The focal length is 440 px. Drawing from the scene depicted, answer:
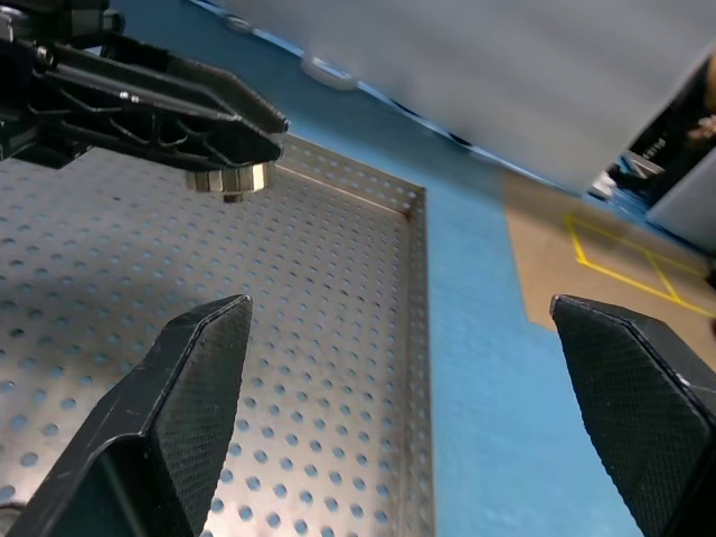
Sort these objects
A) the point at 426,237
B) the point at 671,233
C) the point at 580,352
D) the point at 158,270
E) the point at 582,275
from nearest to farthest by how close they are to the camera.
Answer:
the point at 580,352 < the point at 158,270 < the point at 426,237 < the point at 582,275 < the point at 671,233

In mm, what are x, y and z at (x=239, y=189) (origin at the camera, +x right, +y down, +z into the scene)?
(-39, -27, 148)

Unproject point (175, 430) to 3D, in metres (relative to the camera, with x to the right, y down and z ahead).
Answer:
(-0.026, 0.024, 0.065)

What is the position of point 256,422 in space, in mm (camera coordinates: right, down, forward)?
(-59, 91, 265)

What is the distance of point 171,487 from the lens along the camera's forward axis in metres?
0.063

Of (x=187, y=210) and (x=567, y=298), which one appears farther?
(x=187, y=210)

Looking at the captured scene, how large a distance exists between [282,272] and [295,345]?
7.1 cm

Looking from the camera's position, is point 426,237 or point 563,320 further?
point 426,237

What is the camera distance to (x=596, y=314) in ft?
0.283

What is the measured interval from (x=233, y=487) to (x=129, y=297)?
142 millimetres

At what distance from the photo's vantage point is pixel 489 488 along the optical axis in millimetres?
279

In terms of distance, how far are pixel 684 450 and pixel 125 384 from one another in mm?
82

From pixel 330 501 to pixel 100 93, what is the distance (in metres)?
0.228

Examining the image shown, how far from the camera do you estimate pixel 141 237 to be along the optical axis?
330 millimetres

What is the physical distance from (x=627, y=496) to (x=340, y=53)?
70.5 cm

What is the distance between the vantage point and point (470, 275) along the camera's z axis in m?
0.448

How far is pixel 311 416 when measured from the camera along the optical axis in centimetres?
28.1

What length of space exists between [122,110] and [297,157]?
0.343 meters

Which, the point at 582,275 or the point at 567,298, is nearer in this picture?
the point at 567,298

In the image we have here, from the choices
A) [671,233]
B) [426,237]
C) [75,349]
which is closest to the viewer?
[75,349]

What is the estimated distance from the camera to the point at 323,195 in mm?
463

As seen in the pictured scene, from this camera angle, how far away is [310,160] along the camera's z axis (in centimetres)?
46.2

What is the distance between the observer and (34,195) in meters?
0.318
